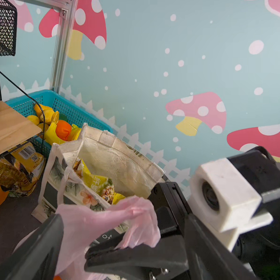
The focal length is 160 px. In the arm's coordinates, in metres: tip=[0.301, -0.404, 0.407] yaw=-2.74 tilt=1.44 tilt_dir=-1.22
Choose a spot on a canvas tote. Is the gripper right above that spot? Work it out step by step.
Canvas tote: at (113, 156)
Going straight down, the gripper lands at: (96, 259)
Error right in the image ≈ 0.057 m
Error up in the image ≈ 0.281 m
Image right, in the arm's axes = (cos(yaw), sin(yaw)) = (cos(-2.74), sin(-2.74)) = (-0.920, -0.391)
Image up, in the arm's axes = (-sin(yaw), cos(yaw)) = (0.391, -0.920)
Move = error right × image right + error up × image up = 0.057 × (-0.920, -0.391) + 0.281 × (0.391, -0.920) = (0.057, -0.281) m
New position = tip + move = (0.301, -0.404) + (0.057, -0.281) = (0.358, -0.685) m
Length of the move = √(0.057² + (-0.281)²) = 0.287 m
Lined up (within 0.02 m)? 0.287 ≥ 0.02, so no
